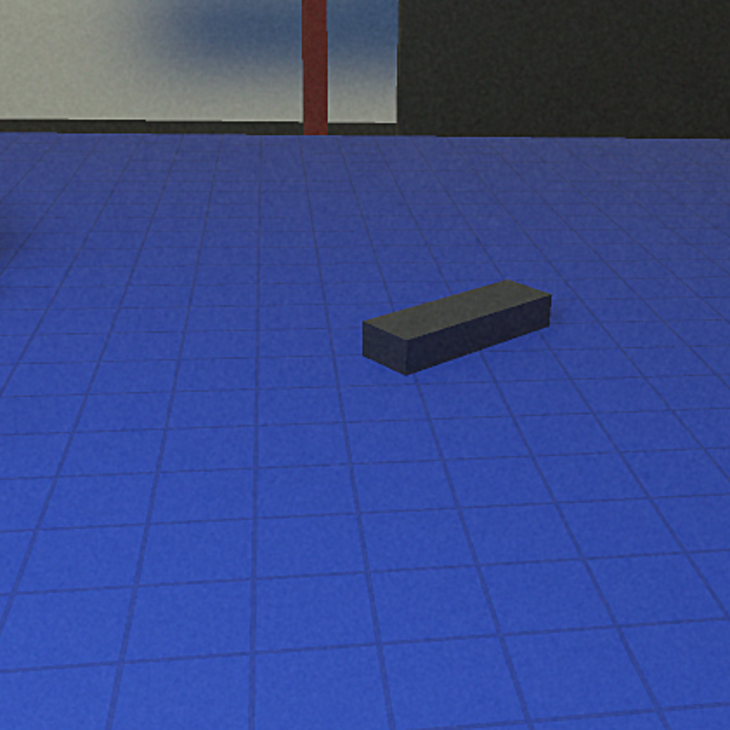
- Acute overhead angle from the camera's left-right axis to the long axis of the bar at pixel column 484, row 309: 40 deg
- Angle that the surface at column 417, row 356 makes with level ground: 90 deg
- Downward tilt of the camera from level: 23 deg
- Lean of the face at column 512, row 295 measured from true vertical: 89 deg
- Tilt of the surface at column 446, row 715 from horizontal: 0 deg
